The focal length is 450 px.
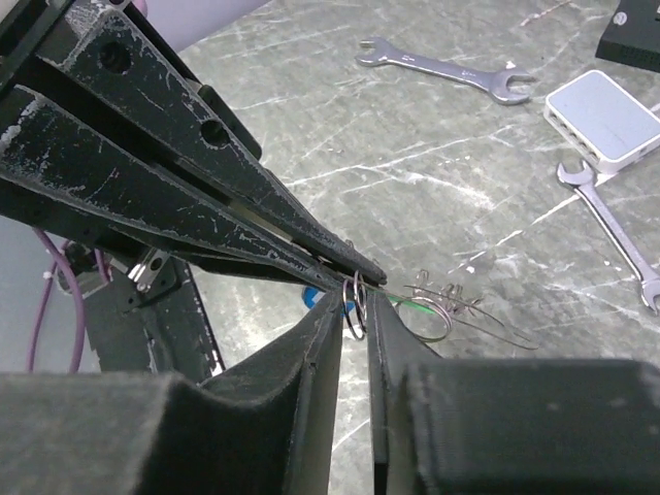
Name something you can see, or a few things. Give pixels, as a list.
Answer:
- blue tag [312,297]
- keyring [449,325]
- green tag [401,299]
- small ring [353,310]

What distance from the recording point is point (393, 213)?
1.530ft

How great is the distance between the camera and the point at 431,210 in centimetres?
45.5

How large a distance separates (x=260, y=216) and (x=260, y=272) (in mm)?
39

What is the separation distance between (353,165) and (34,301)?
40.1 centimetres

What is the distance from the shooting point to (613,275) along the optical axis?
1.237 ft

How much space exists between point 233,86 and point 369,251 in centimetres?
32.0

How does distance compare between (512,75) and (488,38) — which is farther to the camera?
(488,38)

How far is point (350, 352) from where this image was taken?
42.1 centimetres

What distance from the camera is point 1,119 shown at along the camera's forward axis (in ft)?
0.372

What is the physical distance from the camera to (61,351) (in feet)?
1.674

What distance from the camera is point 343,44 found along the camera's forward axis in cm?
59.0

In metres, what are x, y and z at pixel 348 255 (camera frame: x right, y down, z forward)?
(0.007, 0.003, 0.162)

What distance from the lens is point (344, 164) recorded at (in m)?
0.510

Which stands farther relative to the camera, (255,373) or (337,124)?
(337,124)

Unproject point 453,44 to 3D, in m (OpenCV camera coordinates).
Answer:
(0.153, -0.251, 0.538)

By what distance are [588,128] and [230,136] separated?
406 millimetres

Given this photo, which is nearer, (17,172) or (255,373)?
(255,373)
